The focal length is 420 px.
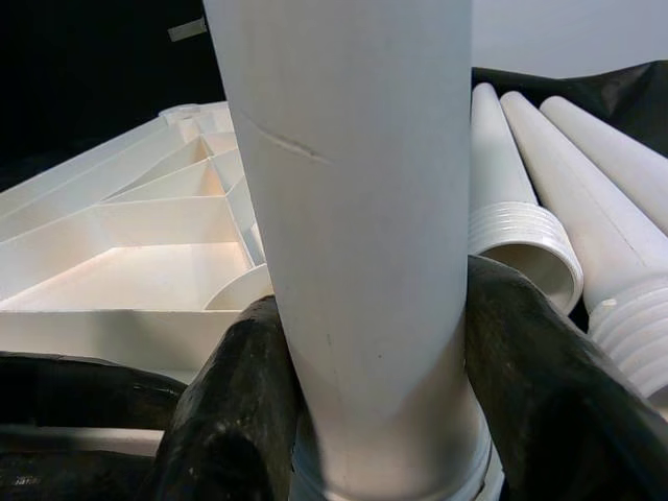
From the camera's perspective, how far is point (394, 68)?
5.3 cm

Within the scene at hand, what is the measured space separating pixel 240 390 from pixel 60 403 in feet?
0.264

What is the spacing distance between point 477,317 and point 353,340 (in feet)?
0.073

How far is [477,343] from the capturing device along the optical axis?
2.87 inches

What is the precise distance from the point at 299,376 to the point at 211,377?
0.017m

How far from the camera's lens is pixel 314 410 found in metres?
0.077

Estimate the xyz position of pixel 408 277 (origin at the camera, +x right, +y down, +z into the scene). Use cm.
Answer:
(1.1, 0.4, 6.2)

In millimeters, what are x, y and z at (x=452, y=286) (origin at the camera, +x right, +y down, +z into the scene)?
(19, 6, 67)

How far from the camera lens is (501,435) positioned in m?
0.069

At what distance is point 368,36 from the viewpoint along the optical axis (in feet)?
0.165

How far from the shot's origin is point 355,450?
77 mm

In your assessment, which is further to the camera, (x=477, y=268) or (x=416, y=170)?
(x=477, y=268)

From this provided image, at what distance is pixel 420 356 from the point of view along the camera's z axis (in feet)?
0.227

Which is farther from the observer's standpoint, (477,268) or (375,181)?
(477,268)

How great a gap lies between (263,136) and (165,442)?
45mm

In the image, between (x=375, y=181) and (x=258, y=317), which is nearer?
(x=375, y=181)

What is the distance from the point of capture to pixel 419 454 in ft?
0.258

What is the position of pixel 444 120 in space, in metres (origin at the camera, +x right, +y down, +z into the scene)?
(0.014, -0.017, 0.056)

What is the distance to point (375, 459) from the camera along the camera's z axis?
7.8cm

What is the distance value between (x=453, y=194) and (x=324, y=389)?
3.9 centimetres
